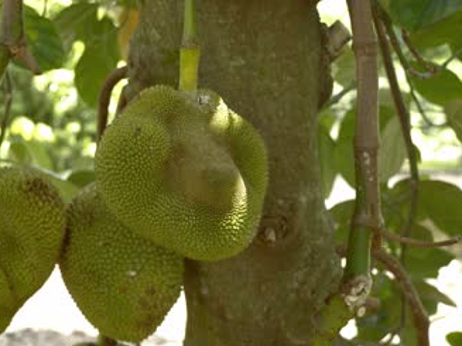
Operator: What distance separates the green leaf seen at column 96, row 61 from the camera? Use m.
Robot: About 2.49m from the camera.
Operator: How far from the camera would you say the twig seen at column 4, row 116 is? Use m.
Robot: I'd say 2.28m.
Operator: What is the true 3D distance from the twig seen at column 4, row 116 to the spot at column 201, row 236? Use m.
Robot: roughly 0.78m
